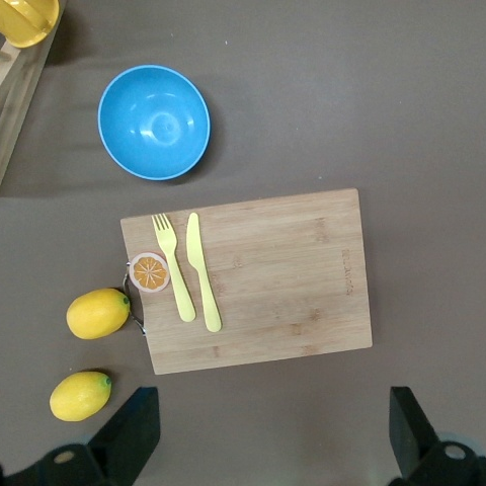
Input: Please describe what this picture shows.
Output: The picture shows a grey surface with a blue bowl, two lemons, and a wooden board holding a yellow fork, a yellow knife and an orange slice, with dark gripper jaws at the lower edge.
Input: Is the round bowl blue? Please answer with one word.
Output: Yes
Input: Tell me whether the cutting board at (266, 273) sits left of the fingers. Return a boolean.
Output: True
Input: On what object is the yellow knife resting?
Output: The yellow knife is resting on the wooden cutting board.
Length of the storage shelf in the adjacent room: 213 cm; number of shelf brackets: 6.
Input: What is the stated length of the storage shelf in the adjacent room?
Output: 213 cm
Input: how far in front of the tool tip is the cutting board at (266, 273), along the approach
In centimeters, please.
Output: About 39.4 centimetres
